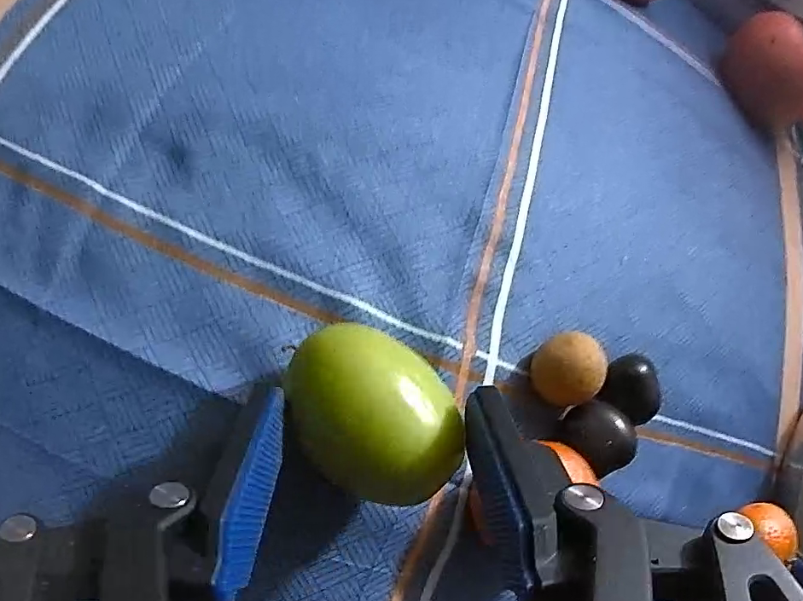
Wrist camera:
Question: If this photo were turned upside down, would the dark fruit located at 632,383 show up to the right or left of the orange located at 775,525?
Answer: right

Question: The arm nudges the orange located at 775,525 directly toward the green fruit located at 376,422. In which image direction does the orange located at 775,525 move, right or left?
Answer: left

Question: If the photo were a map with north at the top, would the orange located at 775,525 be south of the dark fruit located at 632,383?
Answer: yes

Question: Reading the objects left to right like words in a sentence, does the green fruit located at 376,422 come after or before the dark fruit located at 632,383?
Answer: before

Question: Suppose the picture is drawn on a screen starting at its bottom row. Which shows up first, the dark fruit located at 632,383 or the orange located at 775,525?
Answer: the orange

